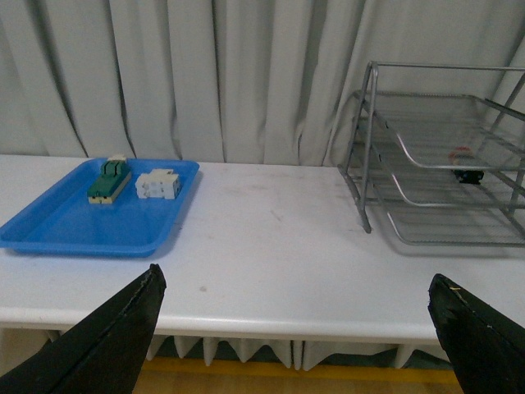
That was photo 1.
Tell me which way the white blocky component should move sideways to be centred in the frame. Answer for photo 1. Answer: right
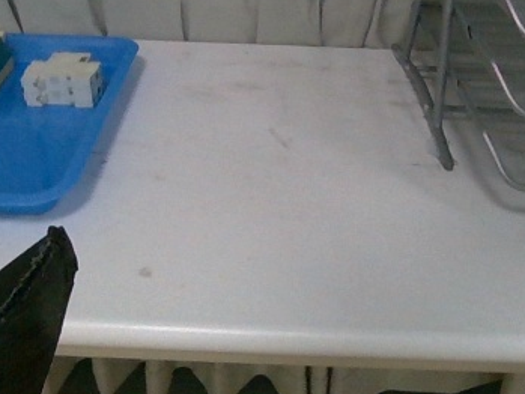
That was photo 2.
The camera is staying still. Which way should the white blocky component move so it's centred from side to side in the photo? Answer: right
